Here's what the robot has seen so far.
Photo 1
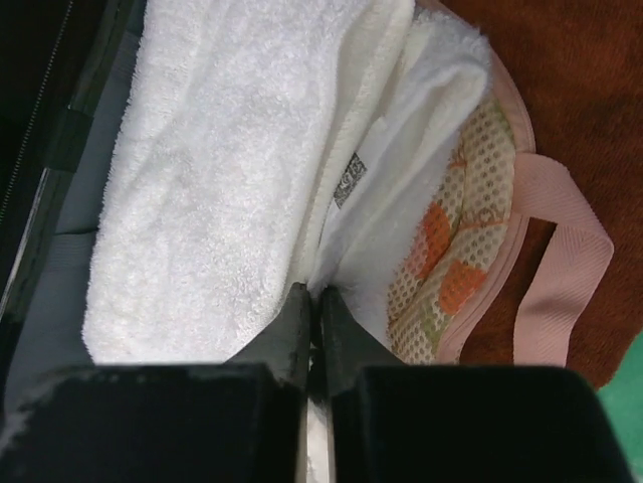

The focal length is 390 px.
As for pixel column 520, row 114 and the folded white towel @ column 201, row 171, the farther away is the folded white towel @ column 201, row 171.
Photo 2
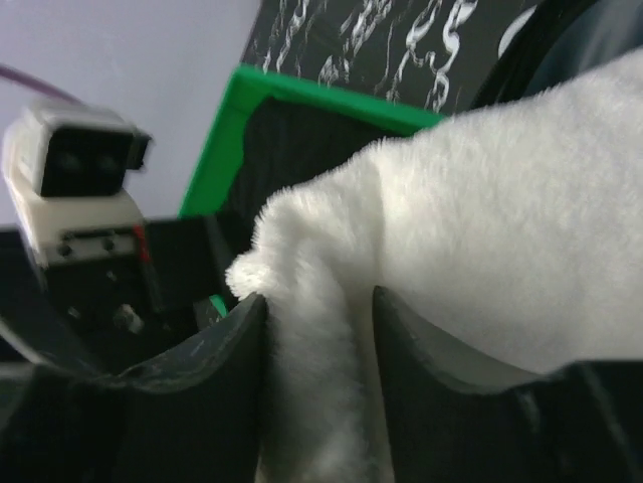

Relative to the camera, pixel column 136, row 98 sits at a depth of 22.8 inches.
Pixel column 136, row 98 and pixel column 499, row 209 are 23.5 inches apart.
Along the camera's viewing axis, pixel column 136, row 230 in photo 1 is 8.2 inches out.
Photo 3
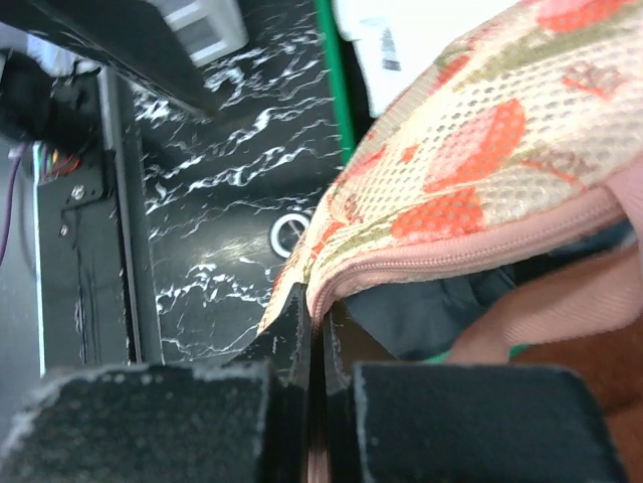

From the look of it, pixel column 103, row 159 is 20.8 inches from the camera.
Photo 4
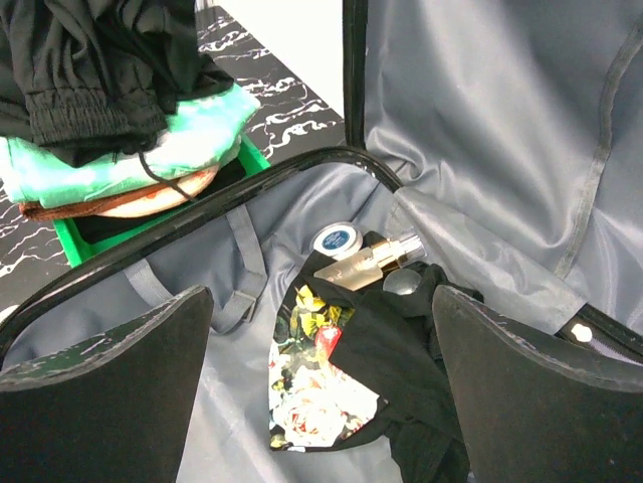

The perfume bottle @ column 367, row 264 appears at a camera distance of 16.4 inches.
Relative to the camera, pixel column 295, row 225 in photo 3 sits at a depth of 18.1 inches.
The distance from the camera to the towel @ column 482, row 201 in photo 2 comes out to 5.4 inches.
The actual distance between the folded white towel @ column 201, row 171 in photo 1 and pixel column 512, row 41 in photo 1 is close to 5.2 inches.
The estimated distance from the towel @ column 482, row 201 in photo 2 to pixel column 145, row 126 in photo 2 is 23.4 inches.
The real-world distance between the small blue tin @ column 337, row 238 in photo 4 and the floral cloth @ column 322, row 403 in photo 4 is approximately 7.2 inches.
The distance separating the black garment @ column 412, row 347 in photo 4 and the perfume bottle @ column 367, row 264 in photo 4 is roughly 4.1 inches.
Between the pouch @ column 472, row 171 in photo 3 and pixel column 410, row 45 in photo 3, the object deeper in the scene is pixel column 410, row 45 in photo 3.
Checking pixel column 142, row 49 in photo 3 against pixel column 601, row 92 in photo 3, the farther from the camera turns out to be pixel column 142, row 49 in photo 3.
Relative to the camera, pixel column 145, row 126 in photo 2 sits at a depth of 23.6 inches.
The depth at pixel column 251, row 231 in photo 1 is 6.2 inches.
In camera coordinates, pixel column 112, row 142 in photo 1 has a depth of 8.3 inches.
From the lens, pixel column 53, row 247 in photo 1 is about 8.1 inches away.
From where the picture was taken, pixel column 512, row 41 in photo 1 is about 5.4 inches away.
